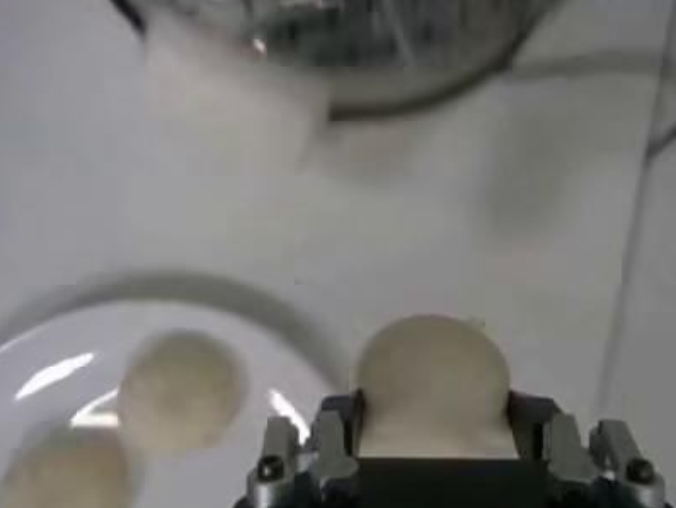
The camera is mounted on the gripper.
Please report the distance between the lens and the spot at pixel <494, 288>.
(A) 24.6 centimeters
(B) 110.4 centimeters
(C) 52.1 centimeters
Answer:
C
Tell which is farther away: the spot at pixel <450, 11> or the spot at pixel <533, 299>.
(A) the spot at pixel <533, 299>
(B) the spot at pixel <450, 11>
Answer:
A
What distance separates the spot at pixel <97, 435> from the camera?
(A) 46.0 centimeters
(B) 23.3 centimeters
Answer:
A
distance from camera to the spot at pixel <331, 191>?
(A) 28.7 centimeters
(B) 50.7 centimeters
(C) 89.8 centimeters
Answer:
B
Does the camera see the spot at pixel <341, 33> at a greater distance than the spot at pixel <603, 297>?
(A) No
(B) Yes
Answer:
A
